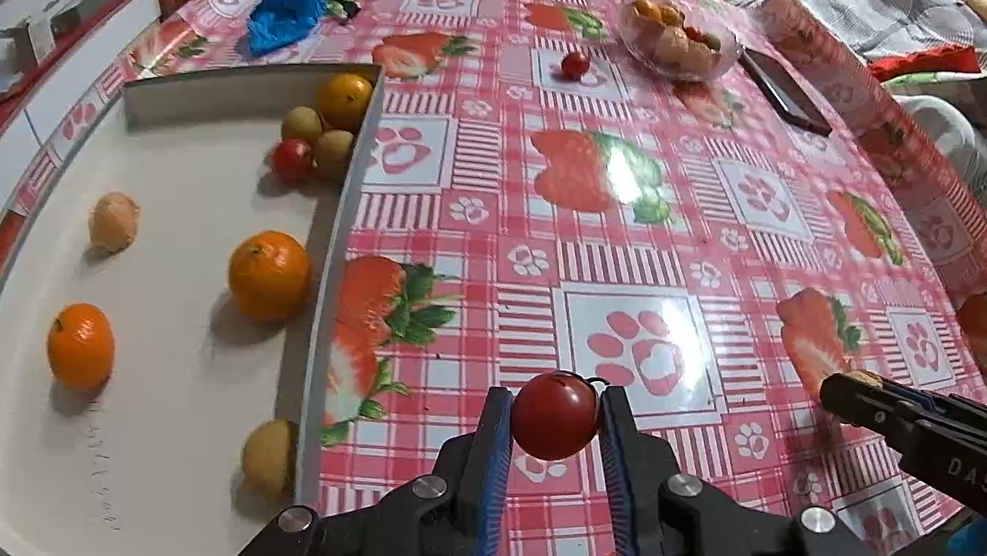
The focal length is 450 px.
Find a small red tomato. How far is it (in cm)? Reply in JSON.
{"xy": [555, 408], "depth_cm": 10.8}
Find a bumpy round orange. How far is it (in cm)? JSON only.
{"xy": [271, 263], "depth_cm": 14.3}
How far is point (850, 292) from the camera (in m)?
0.263
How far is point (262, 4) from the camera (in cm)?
29.5
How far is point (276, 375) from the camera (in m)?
0.148
